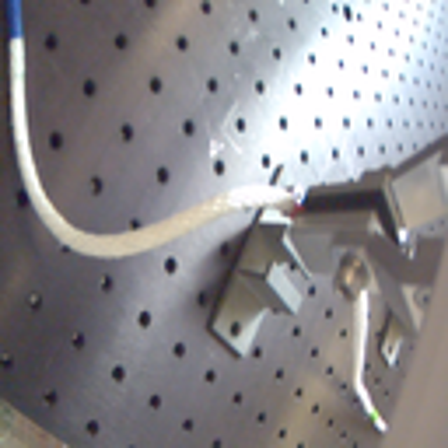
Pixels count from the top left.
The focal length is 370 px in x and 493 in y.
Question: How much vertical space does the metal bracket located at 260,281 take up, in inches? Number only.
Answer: 1.1

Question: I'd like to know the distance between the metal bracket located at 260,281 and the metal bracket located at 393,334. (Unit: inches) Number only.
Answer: 7.7

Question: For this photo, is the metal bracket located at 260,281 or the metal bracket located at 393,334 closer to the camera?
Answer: metal bracket located at 260,281

